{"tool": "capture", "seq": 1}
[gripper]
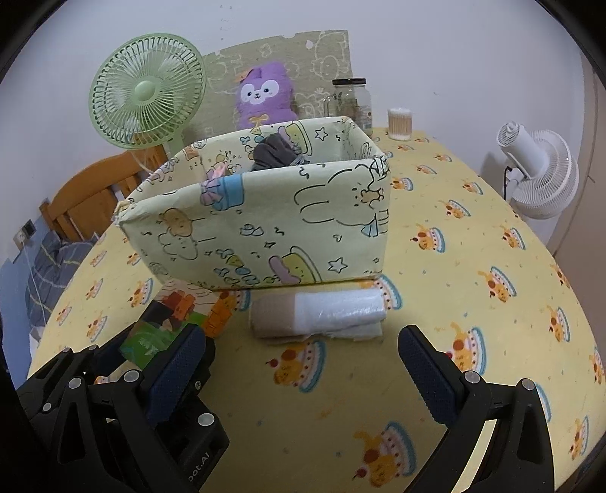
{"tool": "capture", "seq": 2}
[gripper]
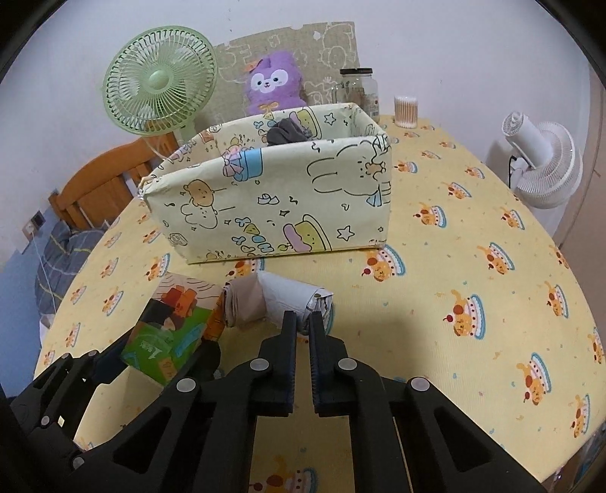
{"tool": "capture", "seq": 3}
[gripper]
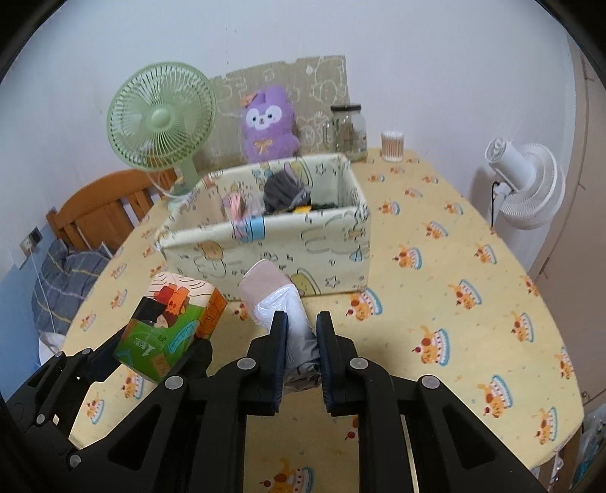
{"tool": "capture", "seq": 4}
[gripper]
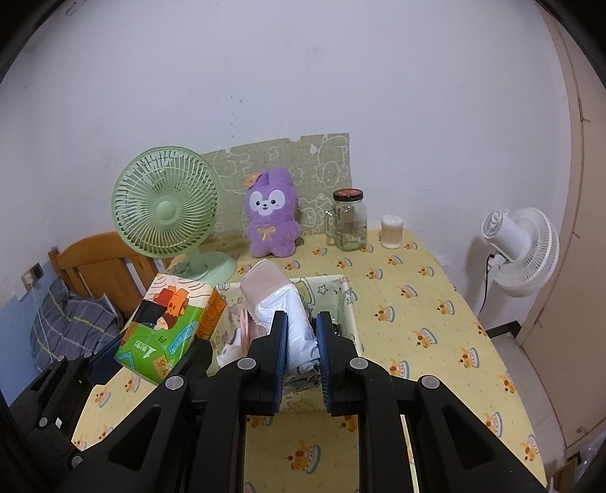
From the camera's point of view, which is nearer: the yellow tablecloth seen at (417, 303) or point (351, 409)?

Point (351, 409).

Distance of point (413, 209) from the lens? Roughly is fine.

Roughly 62 centimeters.

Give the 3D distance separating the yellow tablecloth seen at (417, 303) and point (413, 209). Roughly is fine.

Roughly 36 centimeters.

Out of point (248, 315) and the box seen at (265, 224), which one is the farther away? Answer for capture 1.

Point (248, 315).

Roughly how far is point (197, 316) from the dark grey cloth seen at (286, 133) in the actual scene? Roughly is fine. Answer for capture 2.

Roughly 20 centimeters.

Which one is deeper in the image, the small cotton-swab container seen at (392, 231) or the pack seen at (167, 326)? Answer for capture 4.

The small cotton-swab container.

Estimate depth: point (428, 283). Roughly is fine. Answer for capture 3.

Roughly 23 centimeters.

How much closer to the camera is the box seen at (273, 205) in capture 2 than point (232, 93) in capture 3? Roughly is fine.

33 centimeters.

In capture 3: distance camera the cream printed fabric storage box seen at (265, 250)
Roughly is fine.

Roughly 19 centimeters.

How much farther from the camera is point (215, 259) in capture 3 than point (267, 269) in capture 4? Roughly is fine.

4 centimeters.

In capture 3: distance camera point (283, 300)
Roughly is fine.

Roughly 14 centimeters.

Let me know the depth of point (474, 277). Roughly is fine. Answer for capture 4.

Roughly 74 centimeters.

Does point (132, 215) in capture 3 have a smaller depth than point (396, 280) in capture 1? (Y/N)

N.

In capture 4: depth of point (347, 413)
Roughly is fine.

Roughly 7 centimeters.

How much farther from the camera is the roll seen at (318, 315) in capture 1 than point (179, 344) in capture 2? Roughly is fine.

4 centimeters.

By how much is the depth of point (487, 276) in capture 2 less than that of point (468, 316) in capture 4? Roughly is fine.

17 centimeters.

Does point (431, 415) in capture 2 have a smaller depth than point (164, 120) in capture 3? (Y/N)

Y.

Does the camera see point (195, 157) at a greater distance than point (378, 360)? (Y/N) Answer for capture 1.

Y.

